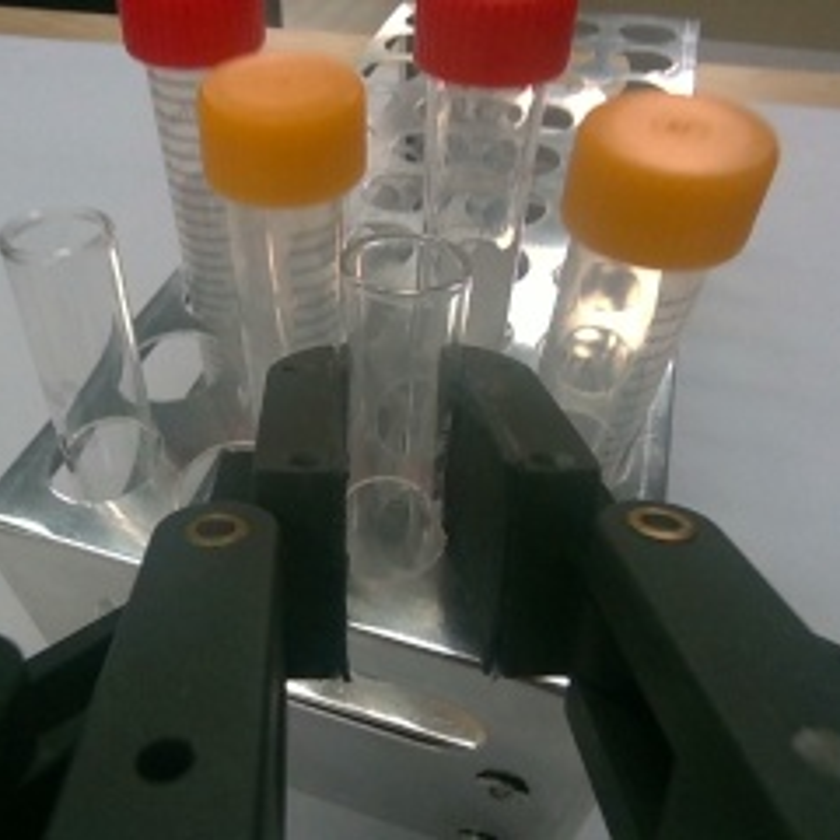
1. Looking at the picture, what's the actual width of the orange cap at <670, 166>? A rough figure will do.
The estimated width of the orange cap at <670, 166> is 2 cm.
